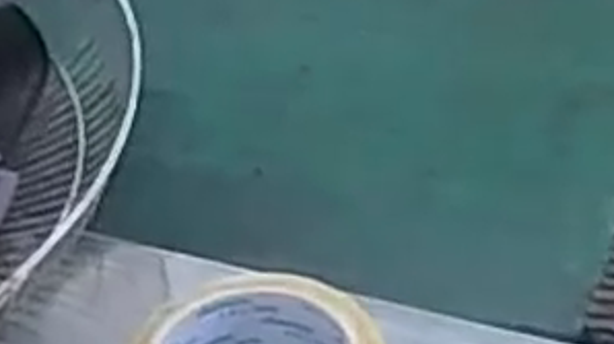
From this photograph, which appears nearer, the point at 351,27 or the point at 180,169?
the point at 180,169

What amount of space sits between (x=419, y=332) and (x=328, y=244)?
11.8cm

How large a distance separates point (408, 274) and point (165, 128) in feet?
0.62

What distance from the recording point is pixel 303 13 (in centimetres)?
92.6

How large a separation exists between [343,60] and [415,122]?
0.08 meters

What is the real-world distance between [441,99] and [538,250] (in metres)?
0.14

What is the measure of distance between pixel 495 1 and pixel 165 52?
0.20 metres

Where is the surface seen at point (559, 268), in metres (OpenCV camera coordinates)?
(0.123, 0.047, 0.718)

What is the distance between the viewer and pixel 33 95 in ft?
2.39

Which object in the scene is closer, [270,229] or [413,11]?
[270,229]

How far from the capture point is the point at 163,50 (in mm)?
891

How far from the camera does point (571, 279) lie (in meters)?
0.71

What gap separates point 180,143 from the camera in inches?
32.45

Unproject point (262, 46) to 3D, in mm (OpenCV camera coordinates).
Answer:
(-27, -76, 897)

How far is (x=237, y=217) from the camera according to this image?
2.503 feet

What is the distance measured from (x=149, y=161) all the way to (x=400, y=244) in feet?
0.50

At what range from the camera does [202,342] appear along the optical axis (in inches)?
23.47

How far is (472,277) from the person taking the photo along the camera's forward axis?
718mm

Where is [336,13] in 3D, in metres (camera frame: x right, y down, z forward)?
(0.018, -0.098, 0.923)

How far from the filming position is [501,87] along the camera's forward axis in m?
0.85
